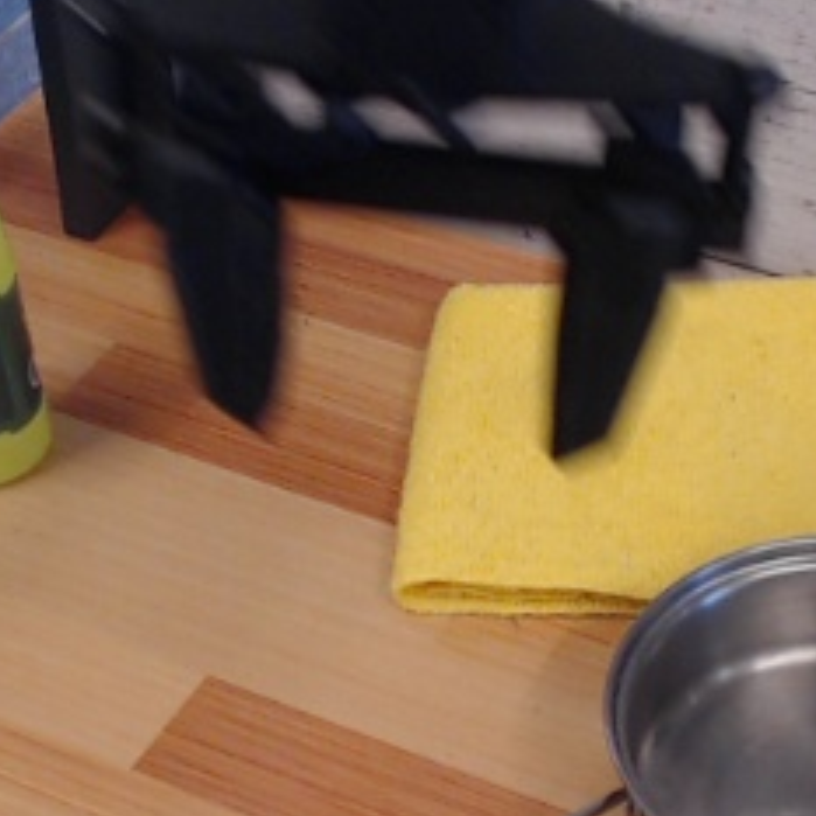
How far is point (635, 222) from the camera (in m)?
0.315
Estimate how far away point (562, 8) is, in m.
0.324
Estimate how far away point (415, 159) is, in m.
0.324
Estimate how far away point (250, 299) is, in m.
0.331
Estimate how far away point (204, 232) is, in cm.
32.2
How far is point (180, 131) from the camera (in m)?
0.318
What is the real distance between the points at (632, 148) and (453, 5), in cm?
3.7
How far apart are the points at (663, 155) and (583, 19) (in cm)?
2.5
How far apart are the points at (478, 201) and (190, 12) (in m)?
0.051
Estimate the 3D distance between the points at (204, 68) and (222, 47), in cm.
1.7
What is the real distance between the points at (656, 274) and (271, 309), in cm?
7.2
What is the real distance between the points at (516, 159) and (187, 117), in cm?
5.0
